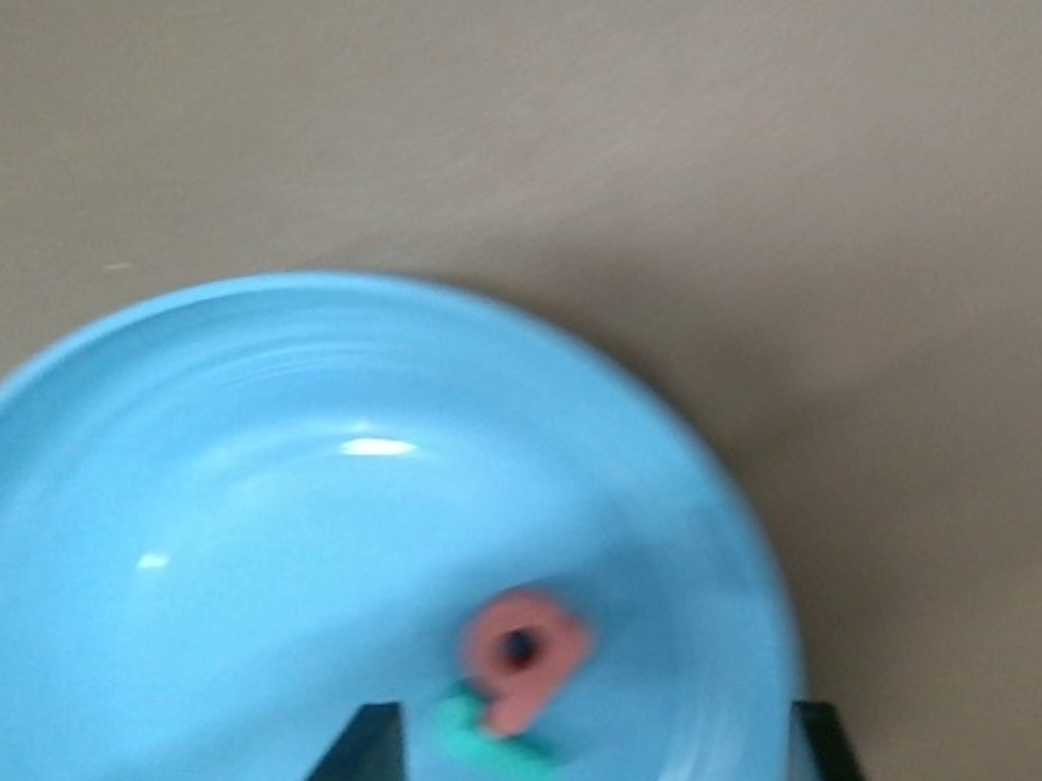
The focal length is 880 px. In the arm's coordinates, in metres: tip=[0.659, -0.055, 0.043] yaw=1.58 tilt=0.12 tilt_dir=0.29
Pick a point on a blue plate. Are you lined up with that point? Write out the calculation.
Blue plate: at (196, 534)
Where the gripper would land: (603, 629)
Offset right in the picture ≈ -0.095 m
Offset up in the picture ≈ 0.026 m
Picture right, in the arm's axes = (cos(yaw), sin(yaw)) = (cos(1.58), sin(1.58)) = (-0.009, 1.000)
Picture up, in the arm's axes = (-sin(yaw), cos(yaw)) = (-1.000, -0.009)
Move = offset right · picture right + offset up · picture up = -0.095 · (-0.009, 1.000) + 0.026 · (-1.000, -0.009) = (-0.025, -0.095) m
New position = tip + move = (0.659, -0.055) + (-0.025, -0.095) = (0.634, -0.150) m
Distance to move = √((-0.025)² + (-0.095)²) = 0.098 m
Lined up (within 0.02 m)? 0.098 ≥ 0.02, so no
